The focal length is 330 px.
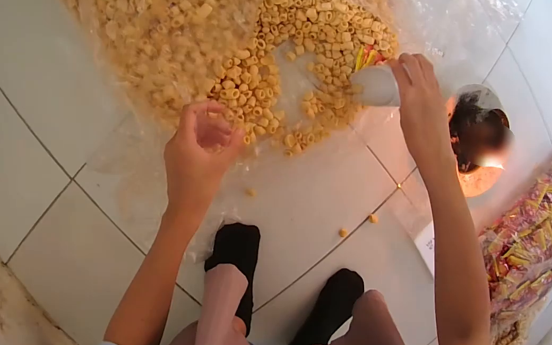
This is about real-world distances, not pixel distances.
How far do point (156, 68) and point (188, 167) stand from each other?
14.9cm

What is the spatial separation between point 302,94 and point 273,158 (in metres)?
0.109

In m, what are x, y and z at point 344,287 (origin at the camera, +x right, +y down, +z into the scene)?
(0.128, 0.204, 0.550)

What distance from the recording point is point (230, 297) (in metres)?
0.289

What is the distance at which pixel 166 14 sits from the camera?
342 mm

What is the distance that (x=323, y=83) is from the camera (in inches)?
19.10

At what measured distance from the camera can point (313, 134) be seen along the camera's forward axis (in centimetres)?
47.3

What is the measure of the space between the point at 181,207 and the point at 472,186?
0.511 metres

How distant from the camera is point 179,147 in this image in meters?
0.319

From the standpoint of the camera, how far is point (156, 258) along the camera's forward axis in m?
0.319

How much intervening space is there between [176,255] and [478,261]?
31.6 cm

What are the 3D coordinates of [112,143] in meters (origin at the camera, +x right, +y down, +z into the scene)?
(-0.210, -0.036, 0.382)

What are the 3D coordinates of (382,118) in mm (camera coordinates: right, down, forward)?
(162, -77, 469)

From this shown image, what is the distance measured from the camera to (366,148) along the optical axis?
1.635ft

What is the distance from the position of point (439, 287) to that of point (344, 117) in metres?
0.274

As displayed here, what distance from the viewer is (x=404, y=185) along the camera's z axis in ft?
1.738

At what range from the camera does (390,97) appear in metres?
0.442
